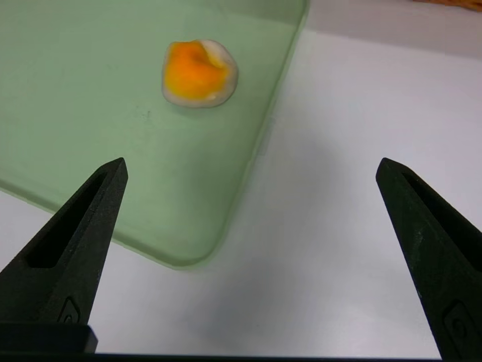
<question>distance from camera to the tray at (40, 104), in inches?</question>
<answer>12.9 inches</answer>
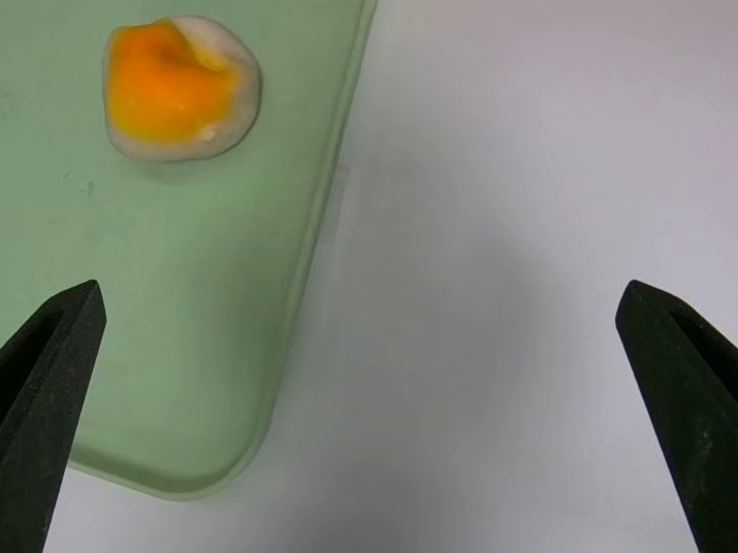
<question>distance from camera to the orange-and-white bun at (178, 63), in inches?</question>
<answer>9.6 inches</answer>
